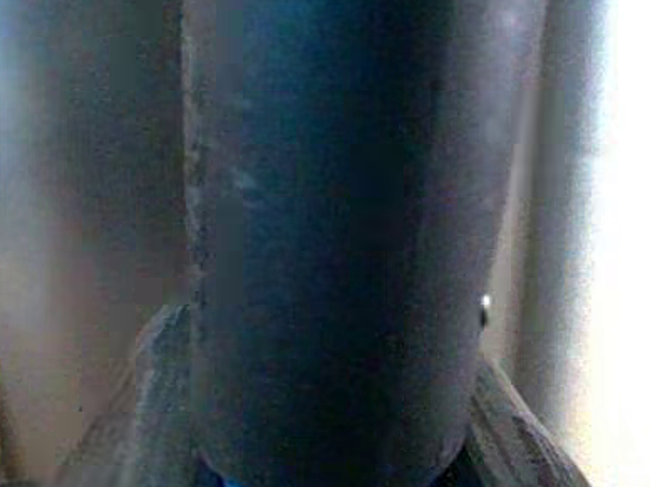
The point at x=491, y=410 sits three inches from the camera.
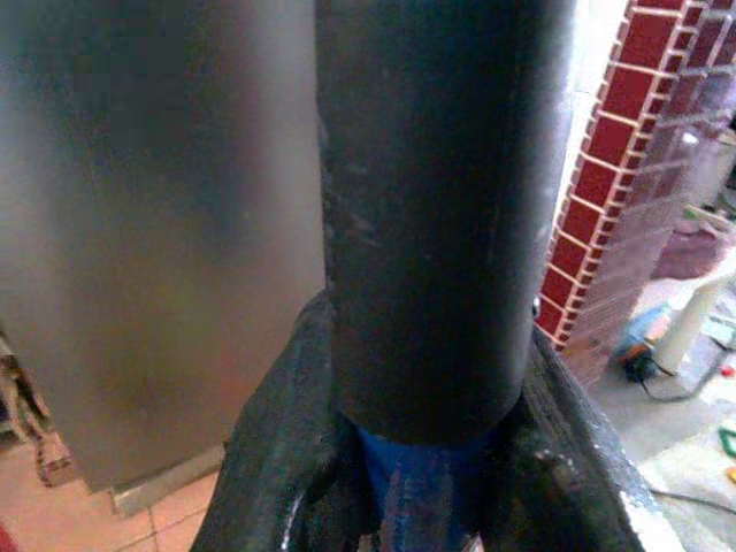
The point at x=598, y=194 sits twenty inches from the camera.
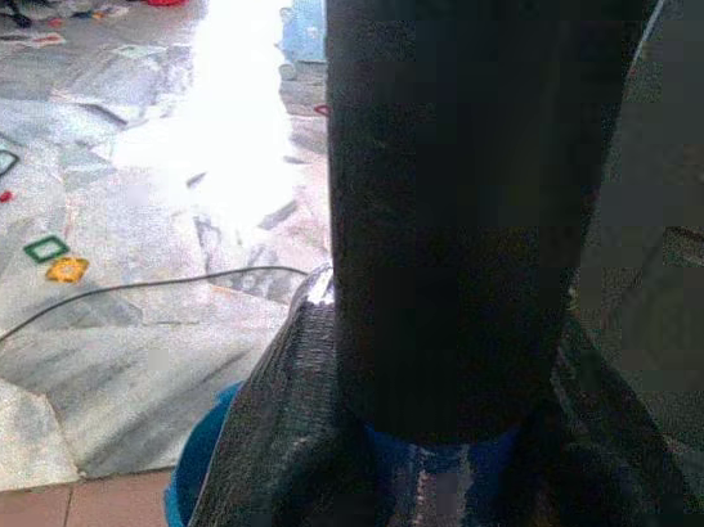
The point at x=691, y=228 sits twenty-five inches from the camera.
